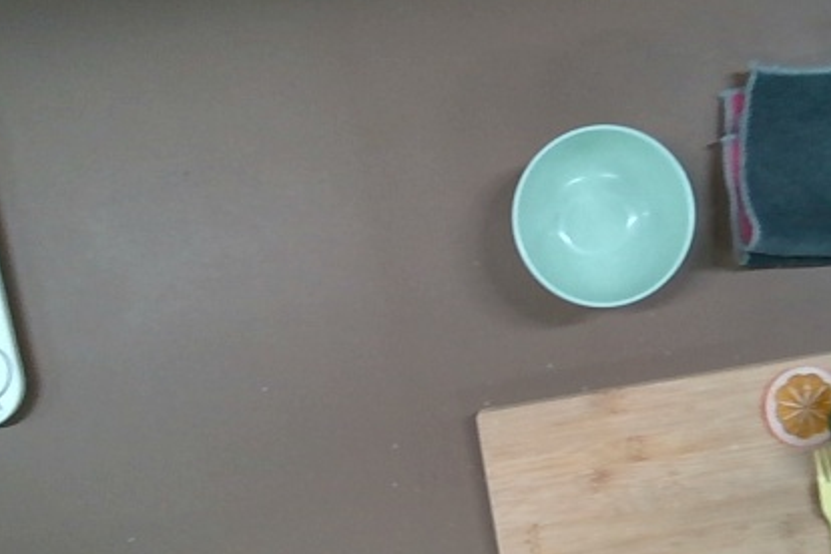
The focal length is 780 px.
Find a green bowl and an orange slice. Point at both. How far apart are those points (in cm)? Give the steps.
Green bowl: at (605, 201), depth ≈ 55.3 cm
Orange slice: at (799, 400), depth ≈ 55.1 cm
Gap across the image ≈ 19.8 cm
Depth gap = 55.3 − 55.1 = 0.2 cm
Straight-line distance = √(gap across the image² + depth gap²) = √(19.8² + 0.2²) = 19.8 cm
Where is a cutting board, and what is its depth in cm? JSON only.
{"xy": [639, 492], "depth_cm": 56.3}
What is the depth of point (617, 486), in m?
0.563
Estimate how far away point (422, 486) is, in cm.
58.3
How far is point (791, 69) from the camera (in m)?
0.544
